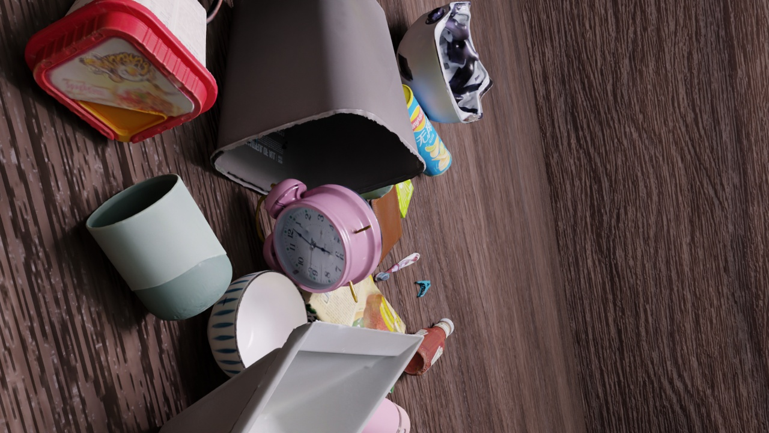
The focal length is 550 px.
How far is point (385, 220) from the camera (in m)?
0.885
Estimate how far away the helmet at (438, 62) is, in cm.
108.7
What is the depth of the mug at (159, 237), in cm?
48.6
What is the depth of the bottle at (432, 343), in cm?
100.6
